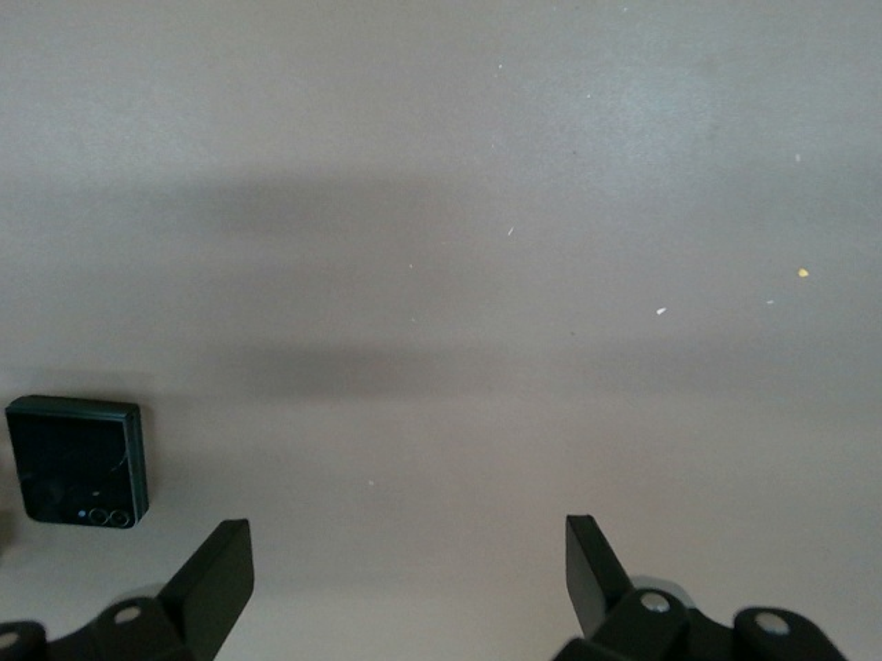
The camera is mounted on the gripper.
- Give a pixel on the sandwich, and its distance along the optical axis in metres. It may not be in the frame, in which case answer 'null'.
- null
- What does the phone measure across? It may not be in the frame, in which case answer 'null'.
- approx. 0.075m
